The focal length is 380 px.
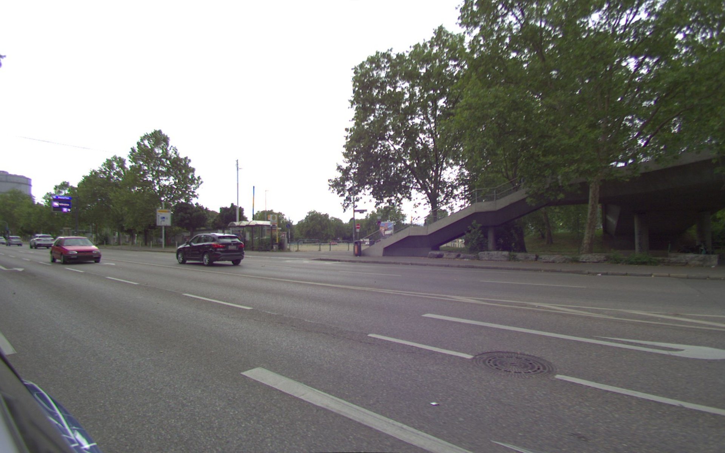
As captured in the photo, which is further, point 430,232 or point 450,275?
point 430,232

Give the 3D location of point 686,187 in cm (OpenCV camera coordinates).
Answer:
(1774, -196, 2029)

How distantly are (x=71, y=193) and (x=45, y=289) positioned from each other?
68896 mm

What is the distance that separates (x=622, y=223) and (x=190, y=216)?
150 ft

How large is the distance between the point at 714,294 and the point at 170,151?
174ft

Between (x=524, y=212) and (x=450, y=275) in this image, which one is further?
(x=524, y=212)

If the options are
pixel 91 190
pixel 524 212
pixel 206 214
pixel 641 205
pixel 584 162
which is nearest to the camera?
pixel 584 162

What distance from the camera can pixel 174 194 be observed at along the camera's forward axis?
149 ft

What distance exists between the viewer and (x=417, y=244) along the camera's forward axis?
25876 millimetres

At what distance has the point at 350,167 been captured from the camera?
30899 millimetres

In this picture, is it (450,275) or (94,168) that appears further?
(94,168)

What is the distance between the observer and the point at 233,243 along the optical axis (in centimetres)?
1739

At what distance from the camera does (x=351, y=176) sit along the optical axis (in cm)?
3280

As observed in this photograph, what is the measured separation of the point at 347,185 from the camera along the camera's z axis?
33.1 metres

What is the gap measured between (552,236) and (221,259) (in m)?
44.0

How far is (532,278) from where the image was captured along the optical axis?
12.9 meters

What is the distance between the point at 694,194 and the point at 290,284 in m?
25.2

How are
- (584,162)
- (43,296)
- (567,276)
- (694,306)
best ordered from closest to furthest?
(694,306) < (43,296) < (567,276) < (584,162)

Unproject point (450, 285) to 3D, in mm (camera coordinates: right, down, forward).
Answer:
(2694, 1668, 10801)

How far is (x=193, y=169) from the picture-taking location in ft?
163

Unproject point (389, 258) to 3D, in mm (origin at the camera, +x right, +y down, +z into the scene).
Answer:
(2046, 2025, 23605)

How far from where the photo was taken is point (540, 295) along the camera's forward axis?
8.72 m

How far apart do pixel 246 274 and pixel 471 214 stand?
50.6 feet
